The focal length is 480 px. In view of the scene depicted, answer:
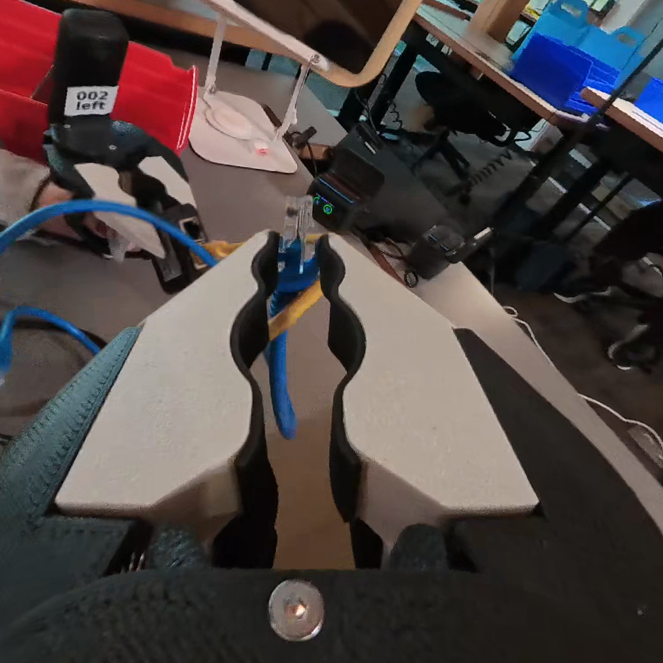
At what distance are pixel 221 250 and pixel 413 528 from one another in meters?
0.246

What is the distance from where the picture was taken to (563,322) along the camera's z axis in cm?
232.5

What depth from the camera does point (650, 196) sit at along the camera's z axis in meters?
1.703

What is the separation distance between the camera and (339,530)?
0.380m

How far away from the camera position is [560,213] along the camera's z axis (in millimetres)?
2025

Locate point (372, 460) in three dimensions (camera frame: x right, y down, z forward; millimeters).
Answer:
(6, 18, 73)

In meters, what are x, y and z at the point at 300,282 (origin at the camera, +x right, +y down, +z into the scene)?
(-0.009, -0.015, 0.137)

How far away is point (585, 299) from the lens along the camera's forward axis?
2547mm

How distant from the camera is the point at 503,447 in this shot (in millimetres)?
76

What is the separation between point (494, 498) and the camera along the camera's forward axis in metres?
0.069

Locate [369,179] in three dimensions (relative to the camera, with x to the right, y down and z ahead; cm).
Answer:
(5.1, -21.2, 63.7)

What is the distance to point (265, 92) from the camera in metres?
0.858

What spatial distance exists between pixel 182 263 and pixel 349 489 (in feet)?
0.827

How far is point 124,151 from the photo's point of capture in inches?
13.47
